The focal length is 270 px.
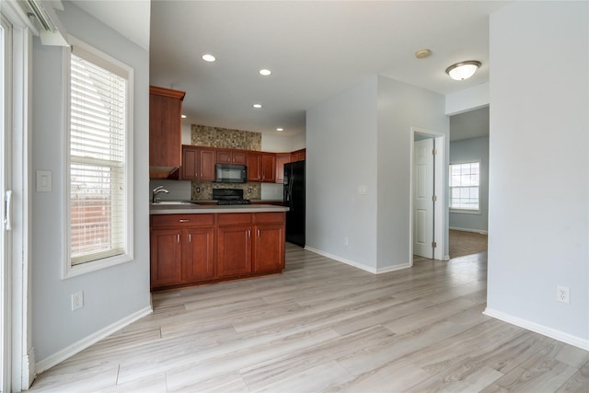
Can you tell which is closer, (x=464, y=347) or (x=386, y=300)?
(x=464, y=347)

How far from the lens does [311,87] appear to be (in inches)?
162

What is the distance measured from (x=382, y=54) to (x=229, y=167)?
167 inches

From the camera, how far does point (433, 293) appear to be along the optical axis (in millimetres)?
2994

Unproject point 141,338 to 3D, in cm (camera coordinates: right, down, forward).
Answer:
(-114, 106, 201)

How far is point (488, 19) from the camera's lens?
2.47 meters

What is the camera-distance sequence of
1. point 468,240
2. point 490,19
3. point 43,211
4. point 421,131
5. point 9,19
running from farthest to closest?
point 468,240 → point 421,131 → point 490,19 → point 43,211 → point 9,19

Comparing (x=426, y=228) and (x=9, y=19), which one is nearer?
(x=9, y=19)

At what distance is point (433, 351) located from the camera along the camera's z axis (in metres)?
1.87

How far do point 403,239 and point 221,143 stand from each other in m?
4.81

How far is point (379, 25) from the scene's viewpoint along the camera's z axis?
2.54m

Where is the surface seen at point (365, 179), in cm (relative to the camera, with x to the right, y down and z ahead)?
(103, -24, 387)

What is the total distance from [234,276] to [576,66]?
370cm

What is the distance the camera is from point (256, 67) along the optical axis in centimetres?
342

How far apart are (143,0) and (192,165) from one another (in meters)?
4.45

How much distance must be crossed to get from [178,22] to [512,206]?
11.1ft

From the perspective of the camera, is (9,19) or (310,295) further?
(310,295)

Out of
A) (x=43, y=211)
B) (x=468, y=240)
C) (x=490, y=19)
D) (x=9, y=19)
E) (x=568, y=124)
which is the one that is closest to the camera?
(x=9, y=19)

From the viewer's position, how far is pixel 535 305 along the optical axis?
2.17 meters

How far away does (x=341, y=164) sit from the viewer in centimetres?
436

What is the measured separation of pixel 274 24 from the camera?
2527mm

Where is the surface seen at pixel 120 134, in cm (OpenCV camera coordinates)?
(-144, -51, 221)

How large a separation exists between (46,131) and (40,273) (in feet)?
2.89
